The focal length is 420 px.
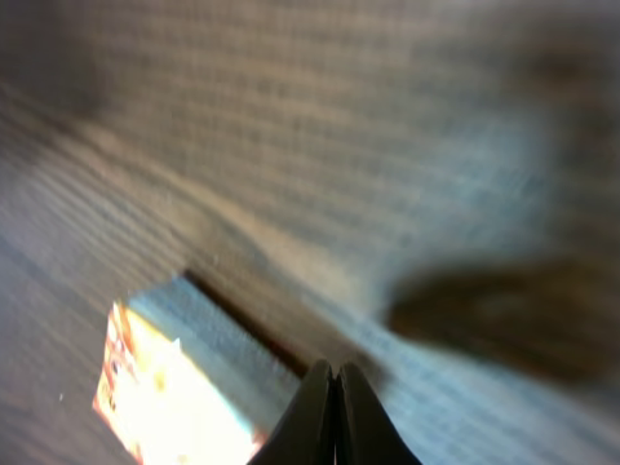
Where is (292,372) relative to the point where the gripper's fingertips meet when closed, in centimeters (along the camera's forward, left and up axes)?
(3.5, 1.0, -0.9)

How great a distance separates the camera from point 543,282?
88 mm

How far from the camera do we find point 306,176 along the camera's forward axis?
0.370ft

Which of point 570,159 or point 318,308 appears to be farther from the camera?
point 318,308

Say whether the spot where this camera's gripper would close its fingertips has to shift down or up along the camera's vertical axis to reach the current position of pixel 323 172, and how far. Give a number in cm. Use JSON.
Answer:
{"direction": "up", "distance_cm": 5.0}

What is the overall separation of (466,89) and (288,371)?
0.308 ft

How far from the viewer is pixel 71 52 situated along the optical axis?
0.151m

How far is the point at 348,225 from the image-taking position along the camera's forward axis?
0.360 ft

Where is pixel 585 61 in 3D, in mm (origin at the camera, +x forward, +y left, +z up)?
(76, -53, 33)

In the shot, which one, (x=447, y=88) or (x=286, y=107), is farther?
(x=286, y=107)

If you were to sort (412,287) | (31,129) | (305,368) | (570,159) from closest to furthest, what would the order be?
1. (570,159)
2. (412,287)
3. (305,368)
4. (31,129)

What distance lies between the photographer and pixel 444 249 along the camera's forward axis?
0.098 metres

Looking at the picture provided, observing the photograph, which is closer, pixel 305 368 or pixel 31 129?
pixel 305 368

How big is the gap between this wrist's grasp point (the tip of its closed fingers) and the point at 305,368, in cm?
3.4

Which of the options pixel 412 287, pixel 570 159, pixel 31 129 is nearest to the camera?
pixel 570 159

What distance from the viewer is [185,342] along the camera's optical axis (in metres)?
0.118

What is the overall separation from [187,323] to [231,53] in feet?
0.254

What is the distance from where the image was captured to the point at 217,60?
120mm

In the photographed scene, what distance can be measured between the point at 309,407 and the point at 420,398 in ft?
0.168

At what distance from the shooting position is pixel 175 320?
0.402 feet

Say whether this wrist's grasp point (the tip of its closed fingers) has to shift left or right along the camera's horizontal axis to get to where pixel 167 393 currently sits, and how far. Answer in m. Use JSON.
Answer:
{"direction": "left", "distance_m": 0.044}

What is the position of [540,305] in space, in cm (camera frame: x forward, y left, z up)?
(9.0, -5.1, -1.6)

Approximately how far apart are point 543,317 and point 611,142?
3.9 centimetres

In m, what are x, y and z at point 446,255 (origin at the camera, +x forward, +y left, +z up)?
(0.098, -0.033, -0.005)

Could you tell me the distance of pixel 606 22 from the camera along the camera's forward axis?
74 mm

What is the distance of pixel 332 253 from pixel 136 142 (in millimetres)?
80

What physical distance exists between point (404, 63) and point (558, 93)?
33 mm
